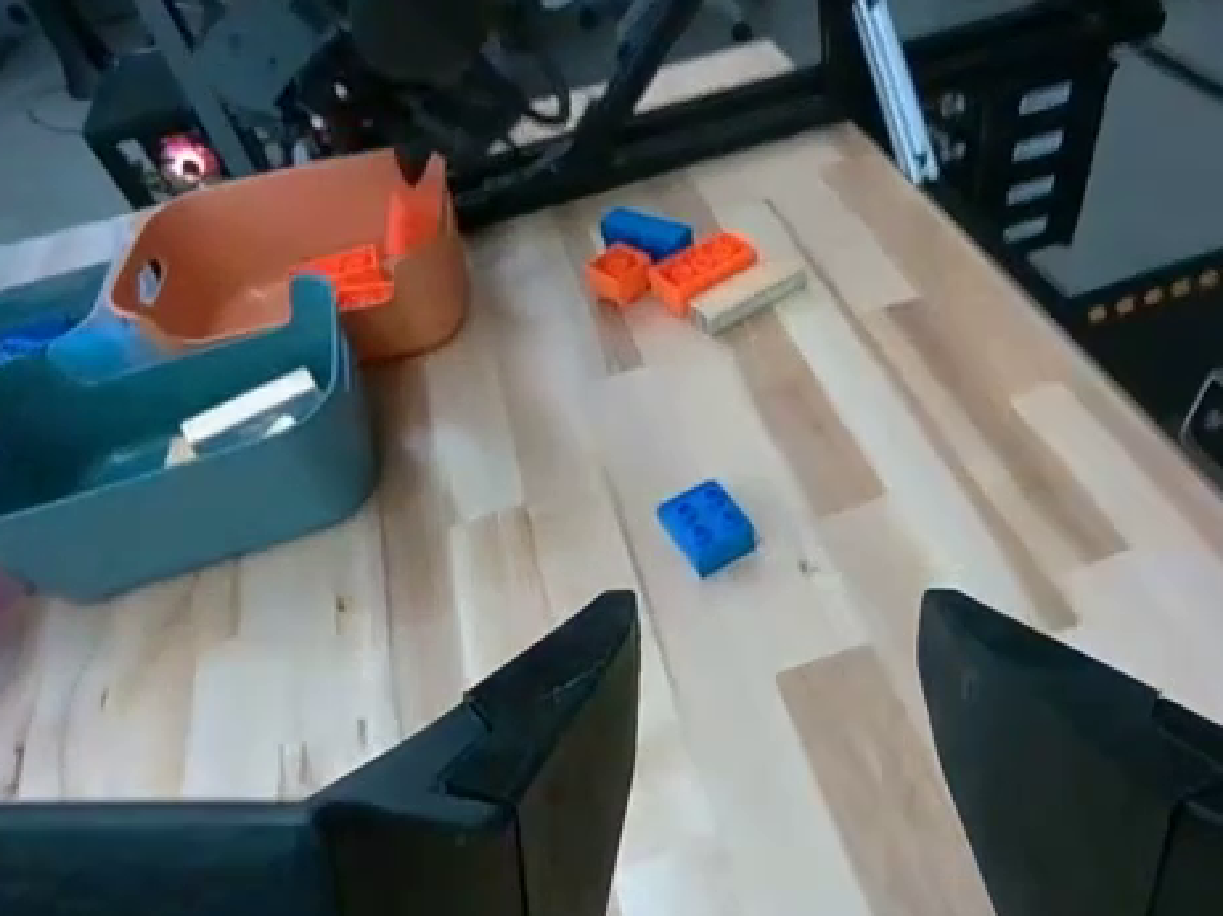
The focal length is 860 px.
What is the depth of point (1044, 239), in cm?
84.5
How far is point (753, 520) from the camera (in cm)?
43.7
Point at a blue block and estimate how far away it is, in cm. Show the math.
Position in the image: (710, 530)
Edges: (688, 491), (728, 563)
Size in the image = √((728 − 688)² + (563 − 491)²) = 82 px
True size ≈ 4.2 cm
Depth = focal length × true size ÷ size in the image = 860 × 4.2 ÷ 82 = 44.0 cm
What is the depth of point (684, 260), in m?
0.565
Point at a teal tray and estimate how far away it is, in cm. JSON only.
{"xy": [93, 520], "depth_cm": 40.8}
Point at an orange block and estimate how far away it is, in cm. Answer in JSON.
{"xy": [724, 252], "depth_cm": 56.4}
